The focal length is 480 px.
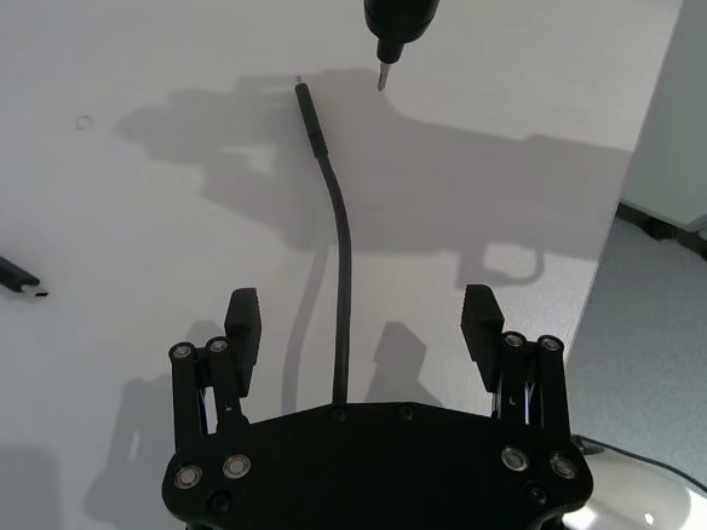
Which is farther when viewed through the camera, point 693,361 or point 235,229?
point 693,361

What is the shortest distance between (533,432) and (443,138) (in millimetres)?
155

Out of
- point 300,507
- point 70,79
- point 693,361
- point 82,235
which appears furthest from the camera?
point 693,361

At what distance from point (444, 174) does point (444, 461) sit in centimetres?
14.7

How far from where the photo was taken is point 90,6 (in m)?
0.234

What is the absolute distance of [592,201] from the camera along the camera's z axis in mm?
228

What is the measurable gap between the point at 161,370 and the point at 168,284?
0.034 meters

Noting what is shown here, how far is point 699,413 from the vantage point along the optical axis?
3.668 feet

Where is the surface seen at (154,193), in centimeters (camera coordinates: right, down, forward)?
(-8.6, -3.1, 20.2)

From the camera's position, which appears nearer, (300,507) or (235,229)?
(300,507)

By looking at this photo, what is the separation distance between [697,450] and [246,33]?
51.38 inches

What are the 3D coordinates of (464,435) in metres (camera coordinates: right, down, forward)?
(0.026, 0.039, 0.111)

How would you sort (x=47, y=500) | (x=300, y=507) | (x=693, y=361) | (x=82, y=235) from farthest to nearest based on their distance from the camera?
(x=693, y=361) > (x=82, y=235) > (x=47, y=500) > (x=300, y=507)

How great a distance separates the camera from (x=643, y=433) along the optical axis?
107.8cm

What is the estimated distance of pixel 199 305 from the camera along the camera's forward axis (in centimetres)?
18.8

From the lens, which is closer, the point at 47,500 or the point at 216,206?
the point at 47,500

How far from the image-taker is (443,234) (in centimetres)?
21.2

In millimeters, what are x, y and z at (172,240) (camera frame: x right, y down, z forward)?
(-75, -10, 196)

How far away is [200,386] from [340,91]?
0.156 metres

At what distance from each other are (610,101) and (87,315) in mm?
271

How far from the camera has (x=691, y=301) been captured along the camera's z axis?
1.216 m

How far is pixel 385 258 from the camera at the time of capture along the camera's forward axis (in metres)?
0.205

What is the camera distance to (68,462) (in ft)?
0.536
